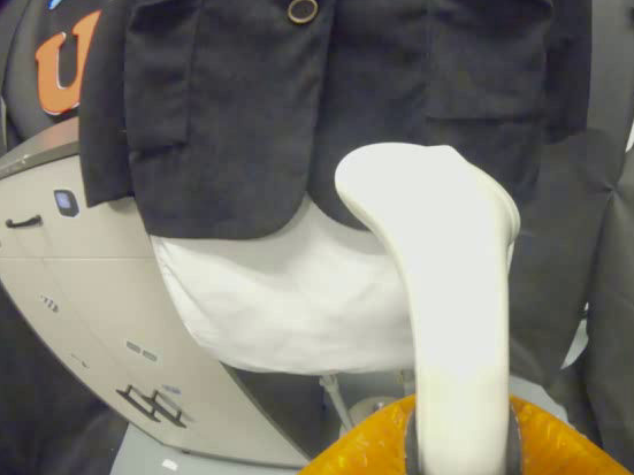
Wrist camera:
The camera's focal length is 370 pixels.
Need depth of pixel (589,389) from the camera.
76.9 cm.

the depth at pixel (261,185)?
27.3 cm.

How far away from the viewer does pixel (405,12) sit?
21.4 cm.

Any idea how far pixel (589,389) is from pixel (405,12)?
114.0 cm.

